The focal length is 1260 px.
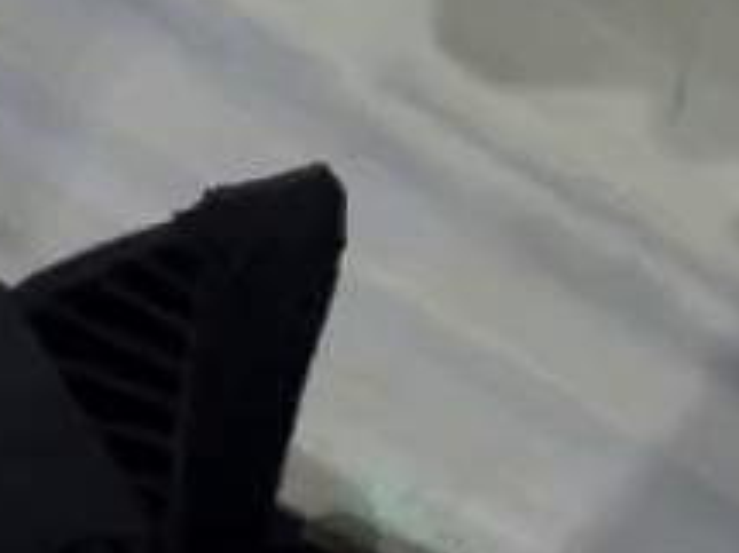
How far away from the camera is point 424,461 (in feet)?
1.35

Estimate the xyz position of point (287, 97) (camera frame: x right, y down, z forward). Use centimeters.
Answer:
(-2.1, -4.8, 34.1)

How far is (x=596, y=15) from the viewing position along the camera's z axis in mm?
304

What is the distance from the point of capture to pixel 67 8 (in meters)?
0.34

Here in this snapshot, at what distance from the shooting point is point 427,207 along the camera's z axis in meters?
0.35

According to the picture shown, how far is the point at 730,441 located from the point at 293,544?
152 mm

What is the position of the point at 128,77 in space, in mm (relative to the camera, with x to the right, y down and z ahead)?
(-63, -54, 350)

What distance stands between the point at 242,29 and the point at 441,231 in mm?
77

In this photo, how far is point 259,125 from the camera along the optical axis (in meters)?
0.35

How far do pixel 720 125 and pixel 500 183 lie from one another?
0.06 m

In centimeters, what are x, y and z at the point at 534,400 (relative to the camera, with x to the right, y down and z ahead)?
(5.0, 3.8, 38.5)

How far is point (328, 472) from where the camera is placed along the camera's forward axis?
0.42 metres

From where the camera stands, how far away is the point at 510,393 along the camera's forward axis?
0.39 meters

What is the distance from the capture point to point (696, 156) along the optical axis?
320 mm

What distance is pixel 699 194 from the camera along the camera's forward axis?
32.7cm

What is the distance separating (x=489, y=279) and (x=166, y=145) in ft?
0.32
